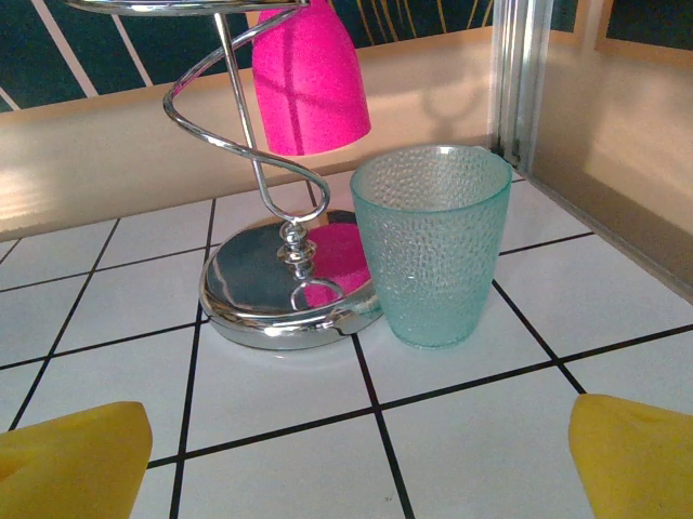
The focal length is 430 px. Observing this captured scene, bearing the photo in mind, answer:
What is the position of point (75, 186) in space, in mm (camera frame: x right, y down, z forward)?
(-289, -83, 452)

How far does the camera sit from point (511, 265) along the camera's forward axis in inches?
11.91

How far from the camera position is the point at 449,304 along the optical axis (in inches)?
8.95

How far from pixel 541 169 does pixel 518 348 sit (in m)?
0.31

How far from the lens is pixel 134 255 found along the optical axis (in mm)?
378

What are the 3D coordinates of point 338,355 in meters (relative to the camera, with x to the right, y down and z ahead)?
(-0.005, 0.054, 0.255)

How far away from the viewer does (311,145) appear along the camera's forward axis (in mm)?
312

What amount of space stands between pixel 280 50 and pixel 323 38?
0.096ft

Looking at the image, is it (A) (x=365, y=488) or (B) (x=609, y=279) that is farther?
(B) (x=609, y=279)

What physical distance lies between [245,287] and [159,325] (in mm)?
68

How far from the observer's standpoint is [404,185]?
24.7 centimetres

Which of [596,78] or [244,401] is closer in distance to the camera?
[244,401]

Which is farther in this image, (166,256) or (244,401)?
(166,256)

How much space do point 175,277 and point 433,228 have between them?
23.4 cm

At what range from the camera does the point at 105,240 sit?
410 mm

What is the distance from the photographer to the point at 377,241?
21.1cm

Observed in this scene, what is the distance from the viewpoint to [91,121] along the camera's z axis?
16.72 inches

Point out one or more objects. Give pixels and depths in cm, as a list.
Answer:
- cup (433,243): 20.0 cm
